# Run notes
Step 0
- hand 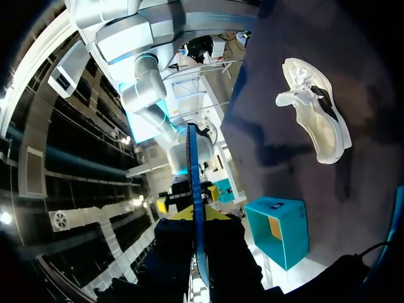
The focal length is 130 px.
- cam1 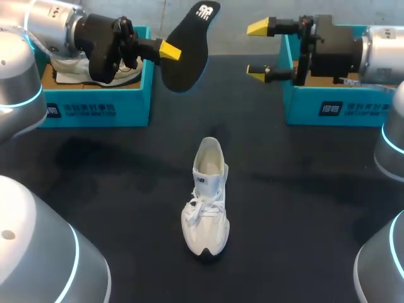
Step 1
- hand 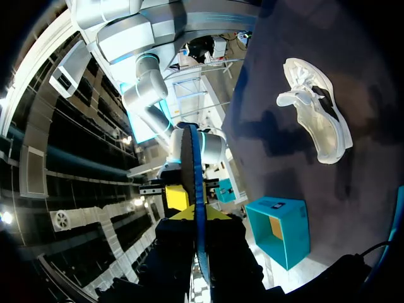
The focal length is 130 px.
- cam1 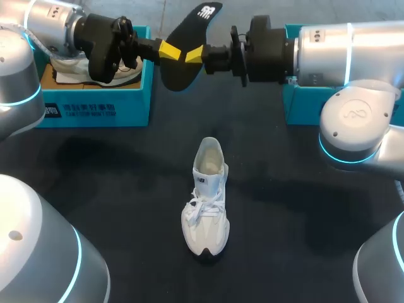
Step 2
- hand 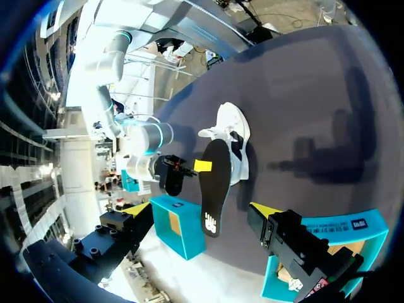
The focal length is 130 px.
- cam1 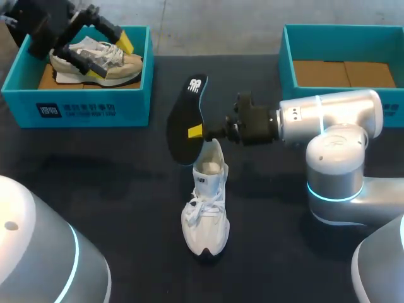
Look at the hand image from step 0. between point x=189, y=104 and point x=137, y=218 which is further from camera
point x=137, y=218
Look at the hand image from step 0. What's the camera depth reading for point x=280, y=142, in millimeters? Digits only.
459
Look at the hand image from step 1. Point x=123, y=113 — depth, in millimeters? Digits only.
5663
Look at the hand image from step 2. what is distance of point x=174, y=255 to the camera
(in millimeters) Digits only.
2610
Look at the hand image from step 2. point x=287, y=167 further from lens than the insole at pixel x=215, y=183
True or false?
true
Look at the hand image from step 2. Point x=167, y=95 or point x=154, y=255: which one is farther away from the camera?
point x=154, y=255
